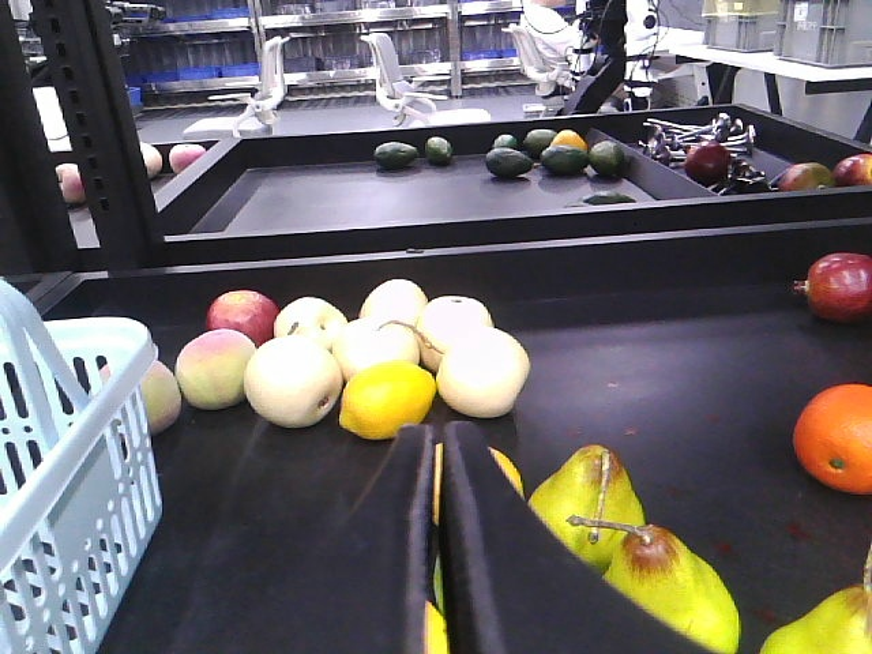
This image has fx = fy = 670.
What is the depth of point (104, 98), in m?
0.785
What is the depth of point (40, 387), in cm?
34.1
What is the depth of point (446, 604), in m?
0.105
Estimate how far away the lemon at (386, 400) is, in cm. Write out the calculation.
Physical span: about 8.0 cm
Opposite edges: (341, 400), (432, 400)
Span in the image = 432 - 341 = 91 px
Distance from the camera = focal length * physical span / span in the image = 670 * 8.0 / 91 = 58.9 cm
